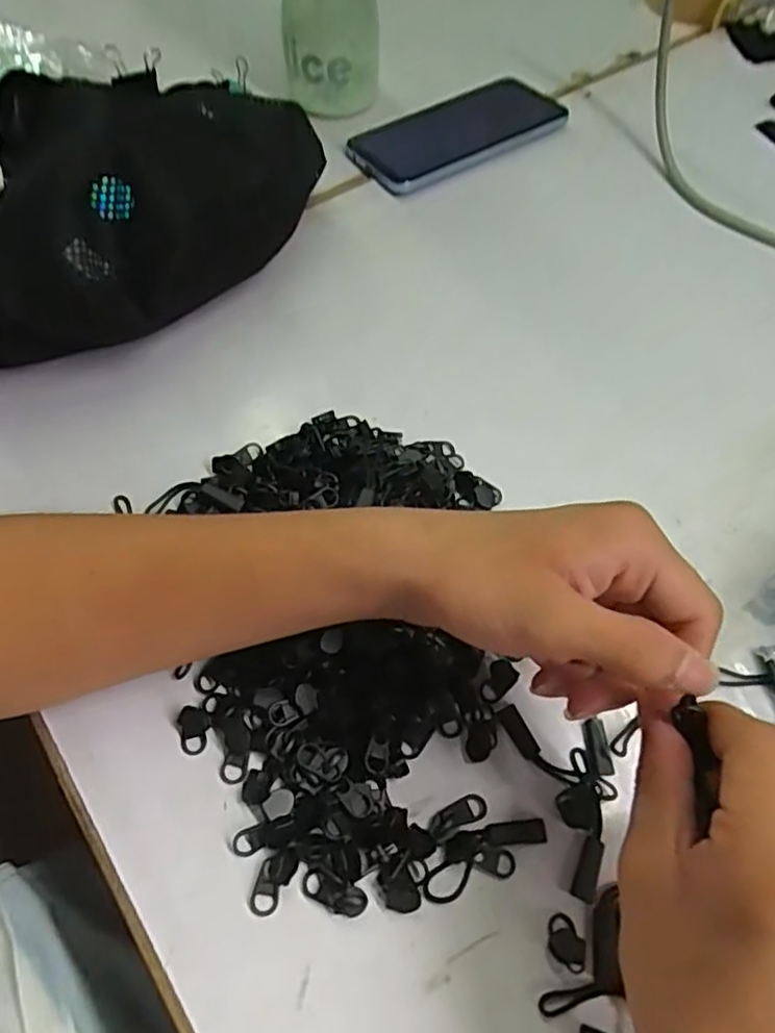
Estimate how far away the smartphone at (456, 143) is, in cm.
49.6
